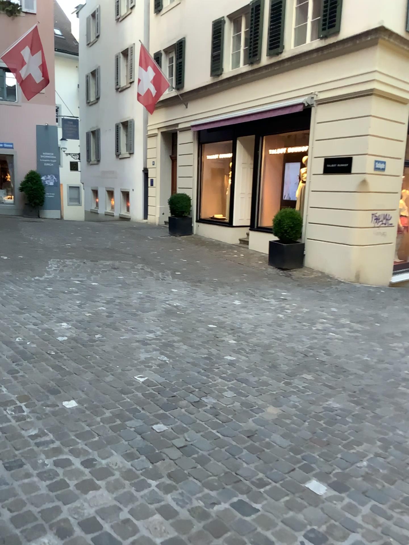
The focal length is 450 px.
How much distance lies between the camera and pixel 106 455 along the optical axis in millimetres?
2266

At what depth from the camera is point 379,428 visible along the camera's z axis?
2.95 metres

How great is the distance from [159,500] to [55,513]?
1.42 ft

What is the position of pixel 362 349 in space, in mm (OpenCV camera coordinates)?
(1667, 870, 4762)

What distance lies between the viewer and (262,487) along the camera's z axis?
2.16m

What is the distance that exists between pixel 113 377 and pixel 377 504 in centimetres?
189

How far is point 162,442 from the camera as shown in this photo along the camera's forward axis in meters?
2.45

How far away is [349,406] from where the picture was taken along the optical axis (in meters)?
3.24

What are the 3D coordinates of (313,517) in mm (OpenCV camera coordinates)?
(480, 1101, 1986)

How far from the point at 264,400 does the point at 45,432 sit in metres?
1.49

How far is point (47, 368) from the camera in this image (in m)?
3.31

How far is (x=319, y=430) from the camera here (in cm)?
282

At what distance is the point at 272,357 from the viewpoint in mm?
4191

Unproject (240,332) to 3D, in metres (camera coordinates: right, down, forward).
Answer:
(0.40, 0.71, 4.92)

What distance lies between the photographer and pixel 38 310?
4848mm

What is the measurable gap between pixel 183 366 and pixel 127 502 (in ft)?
5.79
